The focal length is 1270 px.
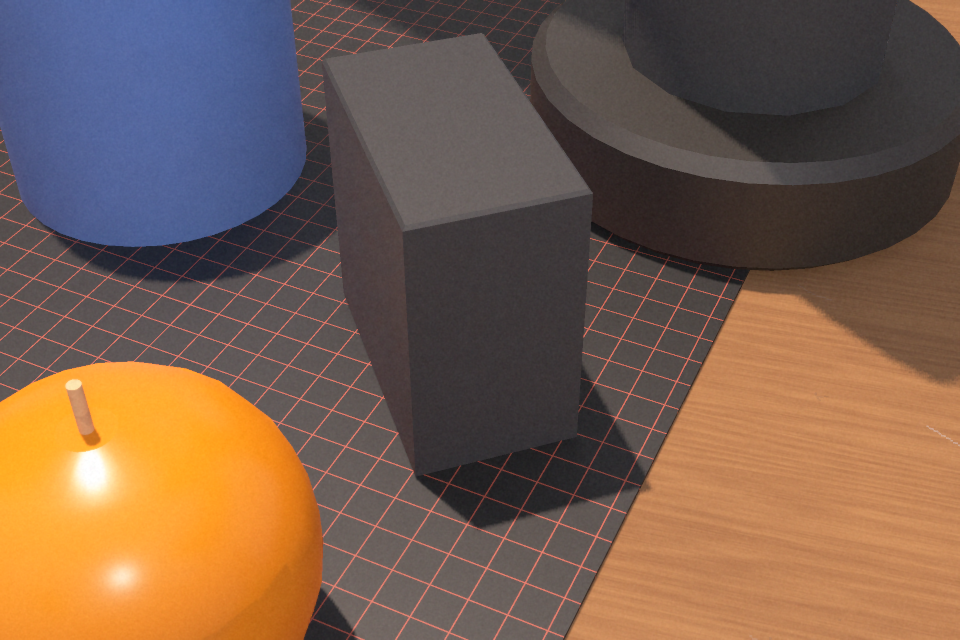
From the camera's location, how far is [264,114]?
0.350 m

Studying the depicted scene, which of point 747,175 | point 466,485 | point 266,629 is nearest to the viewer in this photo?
point 266,629

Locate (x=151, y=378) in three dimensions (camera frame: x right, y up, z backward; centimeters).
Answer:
(-5.7, -1.0, -22.3)

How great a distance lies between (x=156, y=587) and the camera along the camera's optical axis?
0.652 ft

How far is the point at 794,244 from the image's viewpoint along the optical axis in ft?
1.098

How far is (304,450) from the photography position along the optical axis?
29.6cm

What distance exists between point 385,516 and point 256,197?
0.393ft

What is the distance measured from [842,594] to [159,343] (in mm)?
175

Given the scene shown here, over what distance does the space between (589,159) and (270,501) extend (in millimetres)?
163

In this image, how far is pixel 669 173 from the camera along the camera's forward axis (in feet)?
1.078

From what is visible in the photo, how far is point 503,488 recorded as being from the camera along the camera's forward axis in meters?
0.287

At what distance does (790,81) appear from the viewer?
1.091 feet

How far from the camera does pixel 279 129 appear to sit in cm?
35.9

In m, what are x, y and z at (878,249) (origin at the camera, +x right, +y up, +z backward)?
(0.108, 0.019, -0.345)

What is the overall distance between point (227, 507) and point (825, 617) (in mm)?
128

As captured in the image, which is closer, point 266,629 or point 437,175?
point 266,629

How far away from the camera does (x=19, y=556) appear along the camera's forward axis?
197mm

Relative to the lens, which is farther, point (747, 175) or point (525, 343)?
point (747, 175)

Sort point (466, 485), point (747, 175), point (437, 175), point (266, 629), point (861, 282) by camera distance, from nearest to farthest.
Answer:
1. point (266, 629)
2. point (437, 175)
3. point (466, 485)
4. point (747, 175)
5. point (861, 282)

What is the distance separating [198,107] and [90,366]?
12.1 centimetres

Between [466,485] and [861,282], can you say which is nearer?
[466,485]

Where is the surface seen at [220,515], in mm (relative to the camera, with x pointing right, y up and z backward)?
(-42, -32, -207)

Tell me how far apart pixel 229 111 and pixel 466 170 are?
0.107 metres
